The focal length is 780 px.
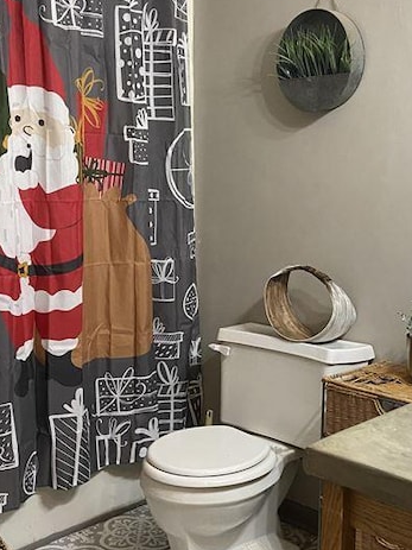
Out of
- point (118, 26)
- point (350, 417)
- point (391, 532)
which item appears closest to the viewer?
point (391, 532)

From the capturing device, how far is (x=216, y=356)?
3.06m

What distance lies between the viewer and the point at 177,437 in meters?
2.46

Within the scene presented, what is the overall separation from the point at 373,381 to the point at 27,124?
1.28 m

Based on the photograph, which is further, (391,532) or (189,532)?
(189,532)

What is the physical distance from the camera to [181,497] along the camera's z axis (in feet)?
7.23

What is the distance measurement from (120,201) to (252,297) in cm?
60

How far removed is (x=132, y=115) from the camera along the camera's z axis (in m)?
2.69

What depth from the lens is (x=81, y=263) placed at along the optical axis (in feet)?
8.32

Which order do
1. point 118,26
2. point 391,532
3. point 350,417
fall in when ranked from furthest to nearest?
point 118,26
point 350,417
point 391,532

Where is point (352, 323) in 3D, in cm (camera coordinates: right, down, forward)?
(47, 16, 249)

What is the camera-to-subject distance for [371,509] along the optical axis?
1.20 m

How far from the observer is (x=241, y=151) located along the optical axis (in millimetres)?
2861

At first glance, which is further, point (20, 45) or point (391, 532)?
point (20, 45)

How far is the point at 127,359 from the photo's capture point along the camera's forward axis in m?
2.75

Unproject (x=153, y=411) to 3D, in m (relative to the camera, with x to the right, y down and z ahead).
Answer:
(-0.19, 0.49, 2.84)

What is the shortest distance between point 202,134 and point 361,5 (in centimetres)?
82

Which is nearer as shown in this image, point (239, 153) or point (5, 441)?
point (5, 441)

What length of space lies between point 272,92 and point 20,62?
0.86 meters

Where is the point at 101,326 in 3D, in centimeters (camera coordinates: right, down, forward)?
(-35, 17, 267)

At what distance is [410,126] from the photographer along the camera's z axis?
2328 millimetres

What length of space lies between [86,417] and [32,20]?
126cm

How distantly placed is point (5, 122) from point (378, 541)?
1.60 metres
